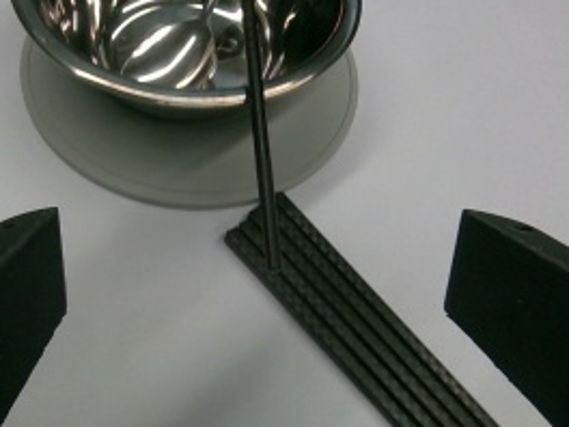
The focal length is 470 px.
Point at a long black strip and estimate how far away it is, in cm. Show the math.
Pixel: (317, 287)
Opposite edges: (344, 373), (400, 322)
Apparent size = √((400 - 344)² + (373 - 322)²) = 76 px
Actual size ≈ 2.9 cm
Depth = focal length · actual size / apparent size = 470 · 2.9 / 76 = 17.9 cm
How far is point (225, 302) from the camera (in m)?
0.174
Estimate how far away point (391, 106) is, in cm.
22.8
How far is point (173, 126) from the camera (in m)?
0.204
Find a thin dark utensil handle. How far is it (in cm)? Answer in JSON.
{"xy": [251, 33], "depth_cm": 16.0}
